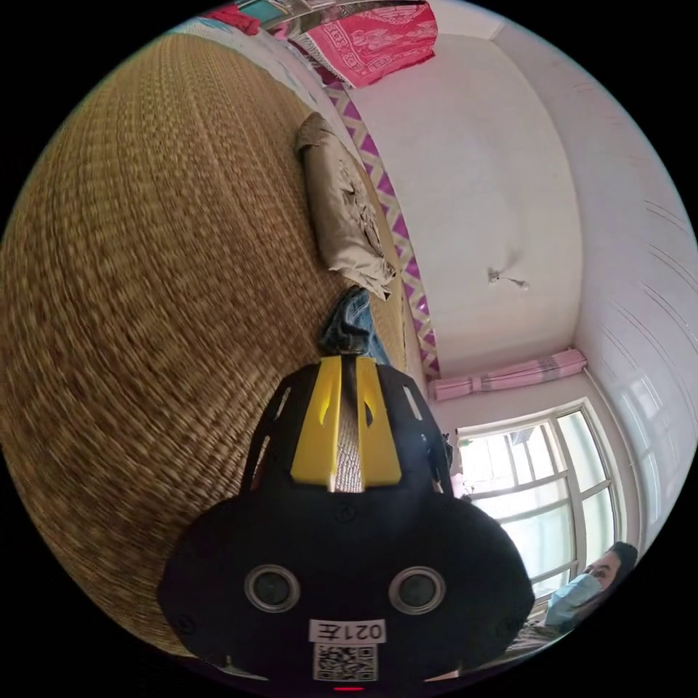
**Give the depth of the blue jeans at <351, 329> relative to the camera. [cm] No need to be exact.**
26

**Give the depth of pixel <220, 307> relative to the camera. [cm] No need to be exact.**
13

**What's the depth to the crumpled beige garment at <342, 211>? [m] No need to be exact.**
0.29

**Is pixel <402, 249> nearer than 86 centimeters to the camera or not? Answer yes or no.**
No.

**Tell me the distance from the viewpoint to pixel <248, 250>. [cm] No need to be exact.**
16

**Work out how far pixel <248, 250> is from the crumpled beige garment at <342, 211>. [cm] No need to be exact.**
20

